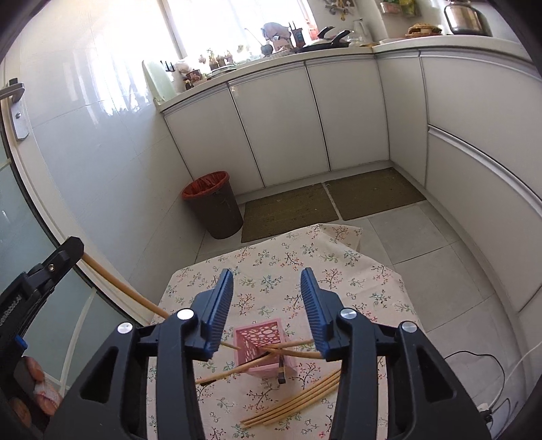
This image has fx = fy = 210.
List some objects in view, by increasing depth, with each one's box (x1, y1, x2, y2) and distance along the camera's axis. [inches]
- pink plastic basket: [233, 318, 297, 378], 12.0 in
- floral tablecloth: [147, 224, 419, 440], 19.4 in
- brown trash can: [181, 171, 243, 239], 37.5 in
- brown floor mat: [326, 168, 425, 220], 41.3 in
- brown floor mat: [242, 183, 338, 242], 45.2 in

